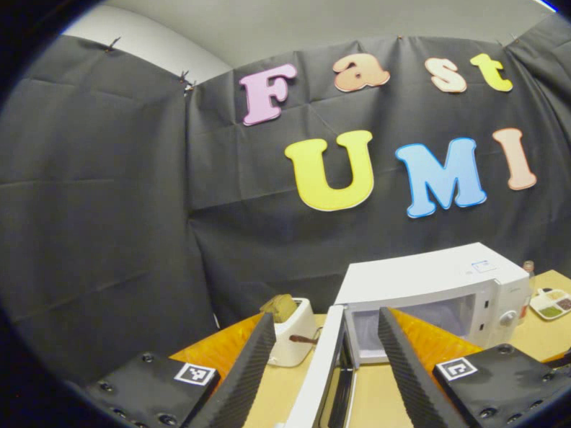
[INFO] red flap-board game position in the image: not found
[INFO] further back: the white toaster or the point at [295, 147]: point at [295, 147]
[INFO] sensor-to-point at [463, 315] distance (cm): 39.0
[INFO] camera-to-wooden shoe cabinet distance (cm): can't see any wooden shoe cabinet
